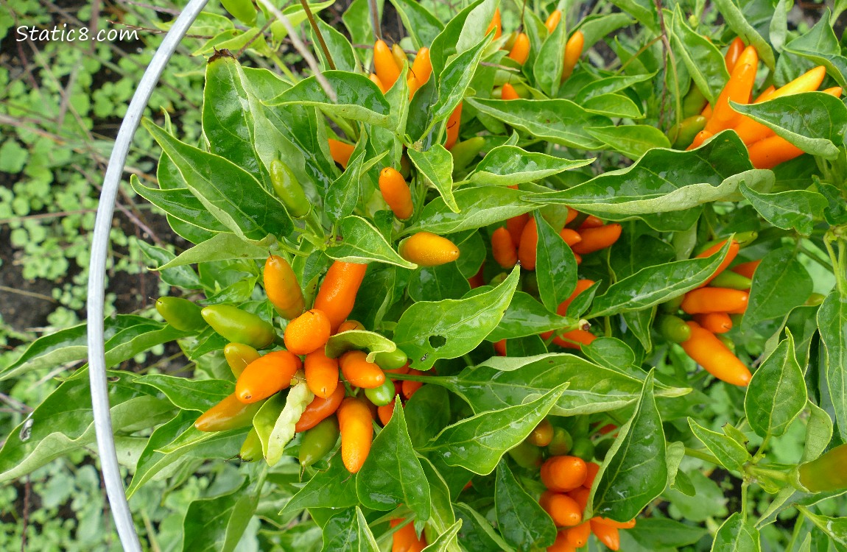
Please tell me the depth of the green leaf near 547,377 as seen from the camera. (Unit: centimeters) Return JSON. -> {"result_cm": 26.6}
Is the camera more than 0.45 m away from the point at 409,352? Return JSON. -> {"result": false}
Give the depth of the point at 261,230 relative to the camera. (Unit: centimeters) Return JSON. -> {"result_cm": 24.1}
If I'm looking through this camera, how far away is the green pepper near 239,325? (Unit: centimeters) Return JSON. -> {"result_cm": 24.1}
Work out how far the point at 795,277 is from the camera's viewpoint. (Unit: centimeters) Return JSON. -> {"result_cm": 28.9}
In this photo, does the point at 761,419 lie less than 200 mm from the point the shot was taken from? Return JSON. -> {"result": false}
